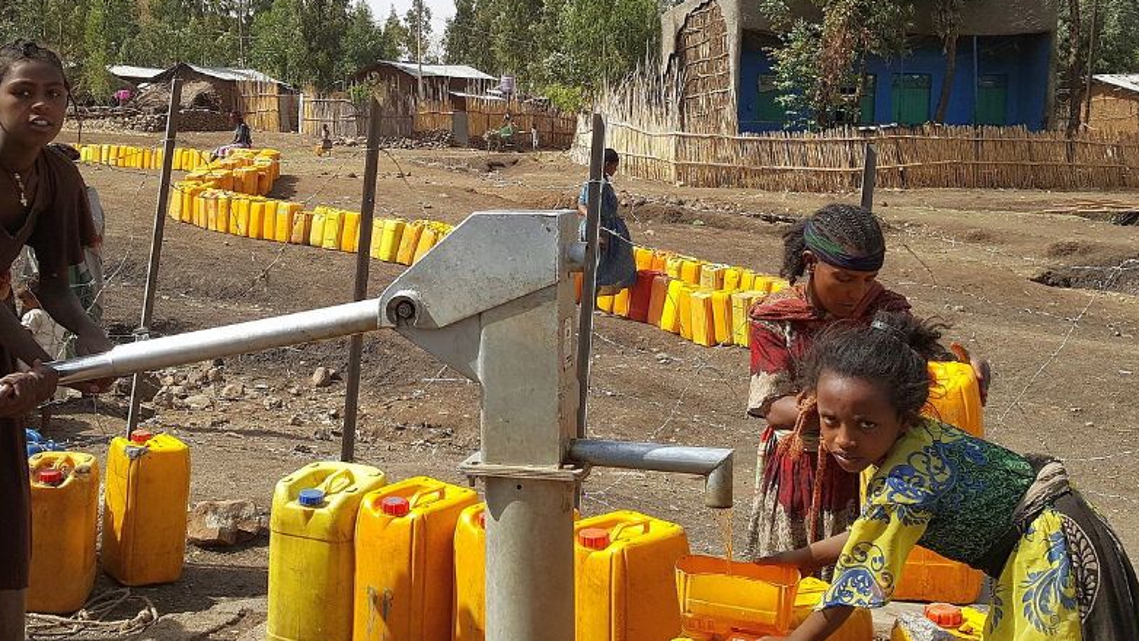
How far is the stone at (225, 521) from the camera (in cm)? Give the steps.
Edges: (187, 524), (263, 524)
Real span ≈ 31.8 cm
Apparent span = 263 − 187 = 76 px
Focal length ≈ 1270 px
Distance = focal length × real span / apparent span = 1270 × 31.8 / 76 = 531.4 cm
